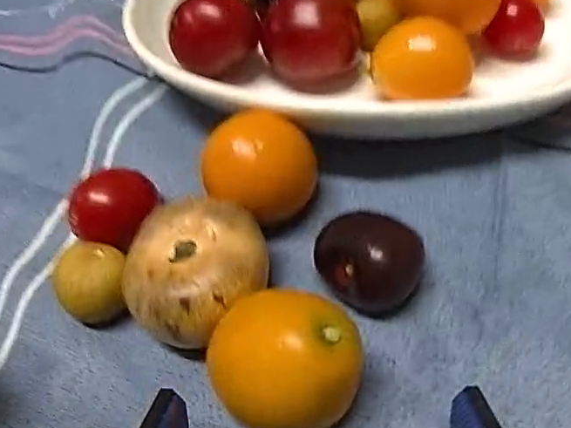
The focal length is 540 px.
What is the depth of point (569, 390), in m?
0.135
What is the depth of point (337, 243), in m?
0.152
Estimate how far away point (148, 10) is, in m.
0.243
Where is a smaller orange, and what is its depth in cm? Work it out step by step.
Pixel: (259, 159)
Endpoints: (208, 136), (313, 192)
Size in pixels = sqrt((313 - 208)^2 + (192 - 136)^2) = 119 px
Actual size: about 3.8 cm
Depth = focal length * actual size / size in pixels = 540 * 3.8 / 119 = 17.2 cm
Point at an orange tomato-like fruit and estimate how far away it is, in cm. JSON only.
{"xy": [424, 57], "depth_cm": 18.4}
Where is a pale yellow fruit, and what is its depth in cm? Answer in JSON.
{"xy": [90, 270], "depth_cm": 15.3}
